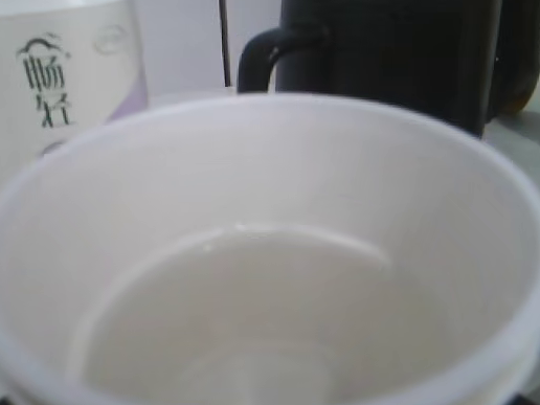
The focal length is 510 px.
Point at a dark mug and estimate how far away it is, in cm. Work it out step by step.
Location: (406, 46)
Edges: (263, 33), (493, 61)
Size in pixels = √((493 − 263)² + (61 − 33)²) = 232 px
Real size ≈ 8.6 cm
Distance = focal length × real size ÷ size in pixels = 510 × 8.6 ÷ 232 = 18.9 cm
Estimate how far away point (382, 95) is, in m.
0.181
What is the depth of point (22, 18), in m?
0.129
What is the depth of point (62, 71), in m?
0.137
